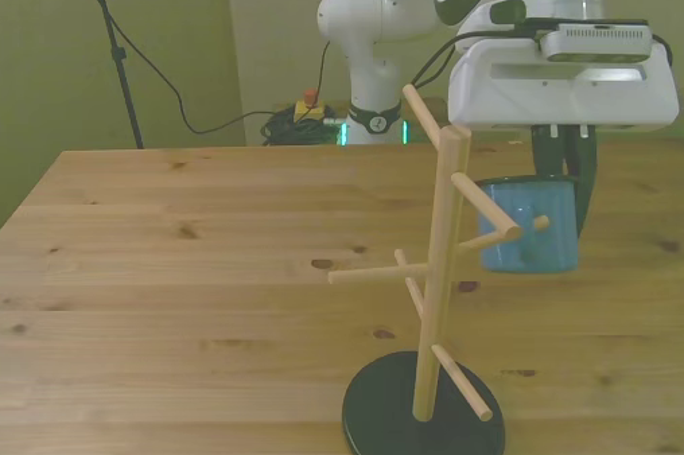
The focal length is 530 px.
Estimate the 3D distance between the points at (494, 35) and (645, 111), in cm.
14.8
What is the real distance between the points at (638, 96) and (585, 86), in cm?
4.8
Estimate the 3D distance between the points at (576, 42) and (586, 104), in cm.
5.4
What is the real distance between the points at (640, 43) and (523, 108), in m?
0.12
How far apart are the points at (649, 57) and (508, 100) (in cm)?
13.6
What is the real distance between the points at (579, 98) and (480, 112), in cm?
8.9
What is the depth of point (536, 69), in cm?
47.1
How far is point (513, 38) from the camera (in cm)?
46.1
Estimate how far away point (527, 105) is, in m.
0.46
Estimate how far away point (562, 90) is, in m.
0.47
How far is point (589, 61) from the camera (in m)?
0.47
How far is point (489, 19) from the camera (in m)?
0.46
